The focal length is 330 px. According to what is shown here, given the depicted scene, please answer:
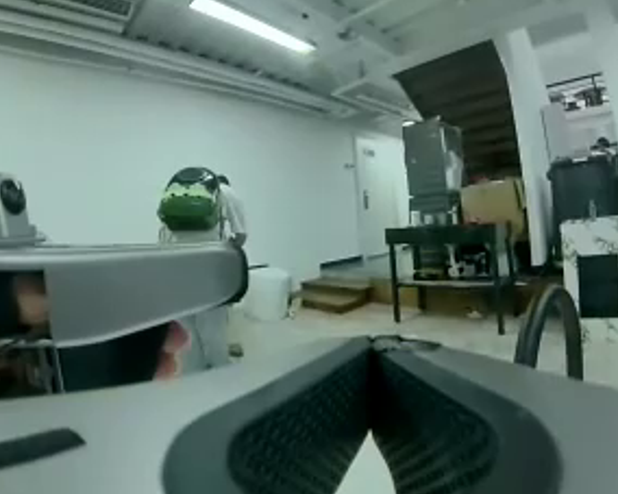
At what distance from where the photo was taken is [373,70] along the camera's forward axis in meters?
3.293

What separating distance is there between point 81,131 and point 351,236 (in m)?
3.509

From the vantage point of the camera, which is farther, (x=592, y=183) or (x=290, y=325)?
(x=290, y=325)

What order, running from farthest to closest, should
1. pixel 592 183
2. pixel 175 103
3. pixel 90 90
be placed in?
pixel 175 103 > pixel 90 90 > pixel 592 183

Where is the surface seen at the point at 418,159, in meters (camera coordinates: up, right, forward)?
(0.882, 1.126, 3.169)

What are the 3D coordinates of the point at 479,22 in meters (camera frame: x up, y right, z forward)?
(2.021, 1.527, 2.281)

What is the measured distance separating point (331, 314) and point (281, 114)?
2454 mm

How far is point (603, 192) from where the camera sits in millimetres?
1994

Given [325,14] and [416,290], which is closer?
[325,14]

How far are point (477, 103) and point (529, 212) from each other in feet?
5.234

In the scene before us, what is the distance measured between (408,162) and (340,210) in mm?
1504

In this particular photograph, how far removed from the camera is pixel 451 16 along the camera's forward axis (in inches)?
92.88

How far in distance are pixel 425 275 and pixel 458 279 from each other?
34.3cm

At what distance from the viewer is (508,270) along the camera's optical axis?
247.8 cm

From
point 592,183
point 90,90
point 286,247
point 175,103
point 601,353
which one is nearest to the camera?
point 601,353

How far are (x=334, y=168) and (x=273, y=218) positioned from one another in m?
1.202

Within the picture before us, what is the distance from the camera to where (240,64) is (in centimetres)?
336.2

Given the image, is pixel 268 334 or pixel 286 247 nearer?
pixel 268 334

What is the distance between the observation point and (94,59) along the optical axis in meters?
2.477

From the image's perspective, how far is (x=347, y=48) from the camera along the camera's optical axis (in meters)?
3.031

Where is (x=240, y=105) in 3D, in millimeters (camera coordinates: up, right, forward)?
(1589, -829, 3562)

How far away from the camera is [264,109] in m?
3.757

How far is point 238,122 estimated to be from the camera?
11.713ft
